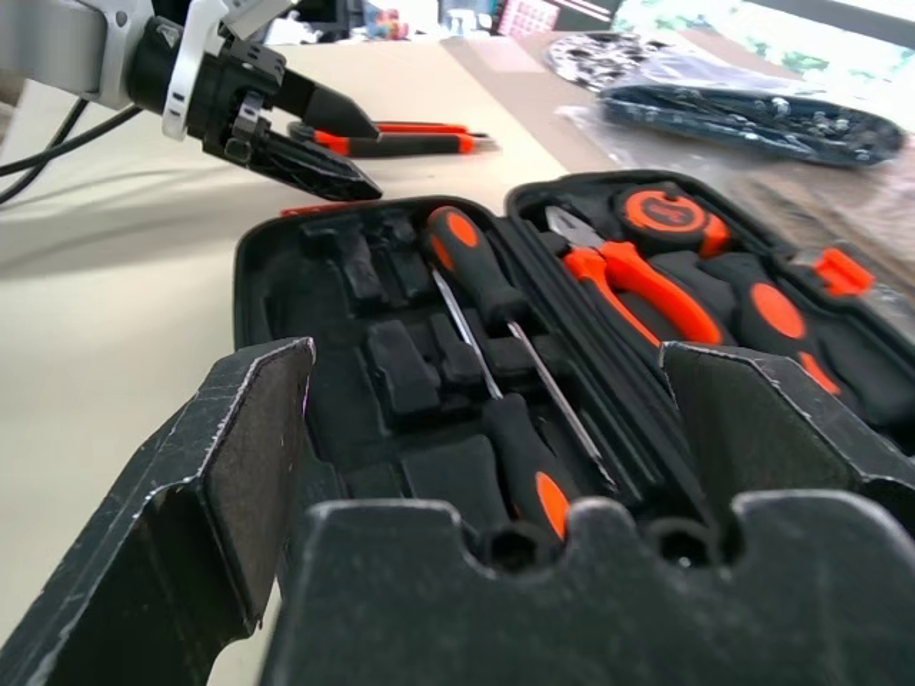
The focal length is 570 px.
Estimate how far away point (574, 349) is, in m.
0.250
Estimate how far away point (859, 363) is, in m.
0.256
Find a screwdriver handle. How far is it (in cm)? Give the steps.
Pixel: (459, 246)
Opposite edges: (456, 281), (493, 252)
Size in pixels = √((493 − 456)² + (281 − 252)²) = 47 px
Physical size ≈ 2.5 cm
Depth = focal length × physical size ÷ size in pixels = 570 × 2.5 ÷ 47 = 30.3 cm
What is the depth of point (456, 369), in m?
0.238
